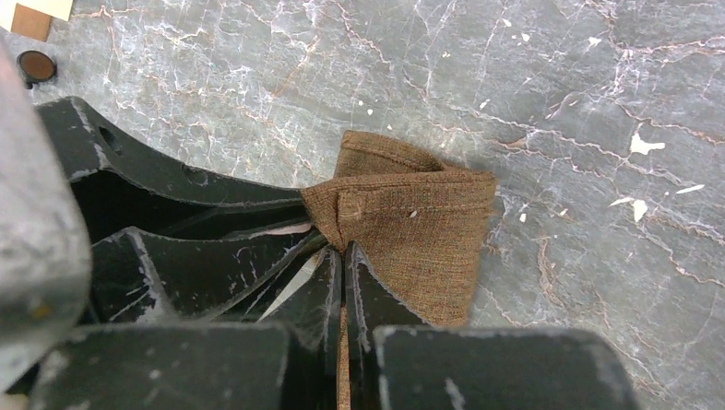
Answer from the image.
(1) Camera-wise, the point at <129, 93> or the point at <249, 220>, which is closer? Reply in plain English.
Solution: Of the point at <129, 93> and the point at <249, 220>, nearest the camera position is the point at <249, 220>.
(2) What's the camera depth reading for the point at <279, 144>? Reply in plain English.
Solution: In this image, the depth of the point at <279, 144> is roughly 0.229 meters.
(3) Checking: how far is the point at <267, 355> from my camera right now? Reply in plain English.
Solution: From the lens, the point at <267, 355> is about 0.033 meters away.
(4) Relative to the camera, is the point at <350, 274> nearer than the point at <647, 333>? (yes/no)
Solution: yes
(5) How far is the point at <213, 111> from me, looking through this camera? Reply in plain English.
Solution: In this image, the depth of the point at <213, 111> is roughly 0.250 meters.
